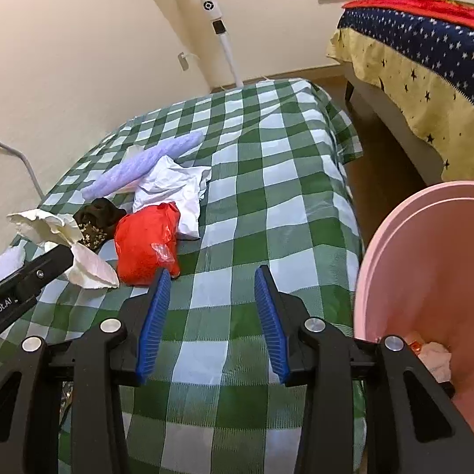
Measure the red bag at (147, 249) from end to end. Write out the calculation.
True size ≈ 6.9 cm
Opposite edges: (147, 206), (147, 285)
Apparent size = 285 - 206 = 79 px
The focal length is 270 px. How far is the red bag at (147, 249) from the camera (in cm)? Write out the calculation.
Distance = focal length * true size / apparent size = 270 * 6.9 / 79 = 23.6 cm
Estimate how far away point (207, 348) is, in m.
0.155
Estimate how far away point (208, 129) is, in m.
0.417
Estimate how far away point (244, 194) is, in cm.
25.4
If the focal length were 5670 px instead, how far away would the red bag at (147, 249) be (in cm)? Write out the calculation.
Distance = focal length * true size / apparent size = 5670 * 6.9 / 79 = 495.2 cm
